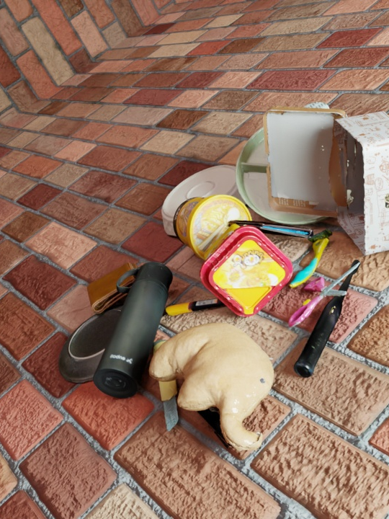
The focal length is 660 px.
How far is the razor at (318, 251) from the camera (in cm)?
101.6
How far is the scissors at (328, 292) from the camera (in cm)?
93.2
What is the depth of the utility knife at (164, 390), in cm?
95.8
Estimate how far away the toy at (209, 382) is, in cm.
85.8
